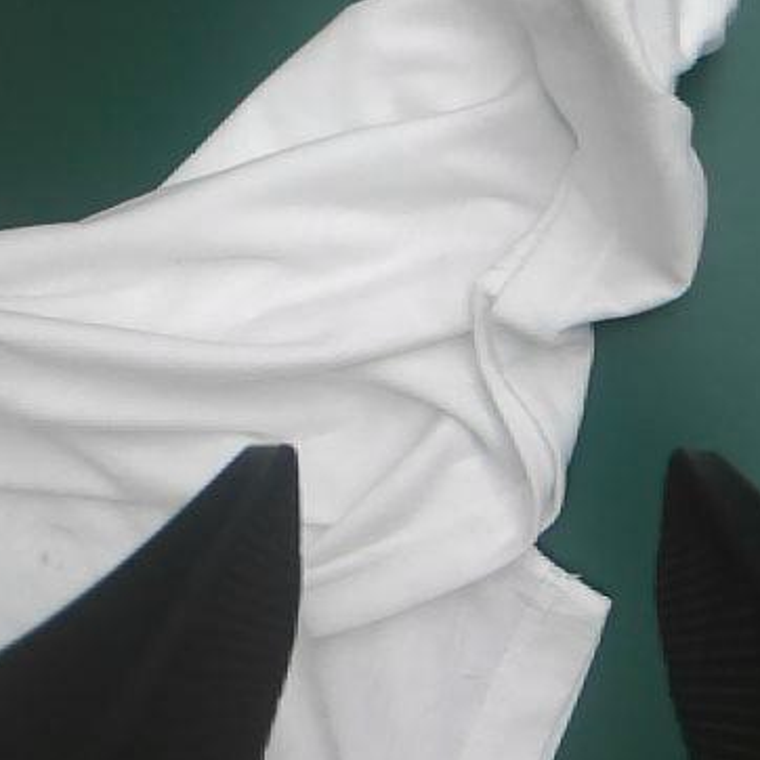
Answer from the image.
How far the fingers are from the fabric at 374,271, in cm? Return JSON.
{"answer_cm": 22.6}
